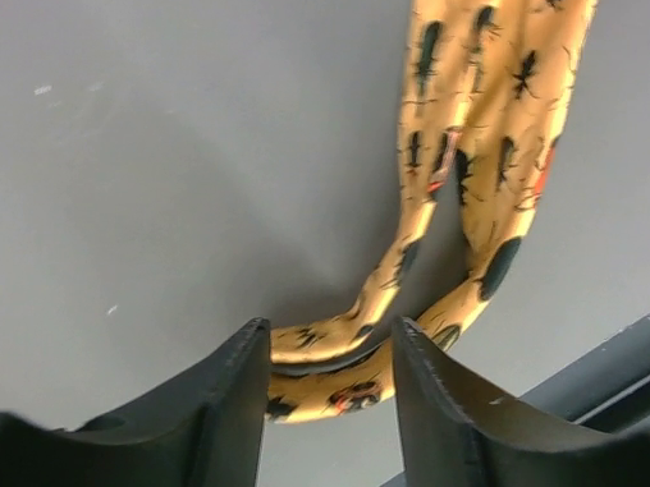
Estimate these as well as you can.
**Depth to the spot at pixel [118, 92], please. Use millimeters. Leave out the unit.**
196

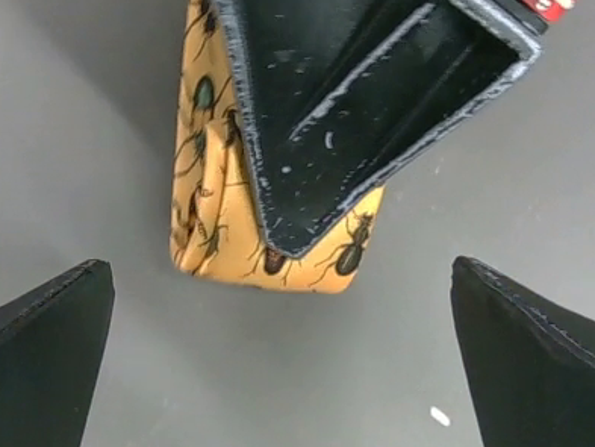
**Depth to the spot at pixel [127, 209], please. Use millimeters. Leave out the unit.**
189

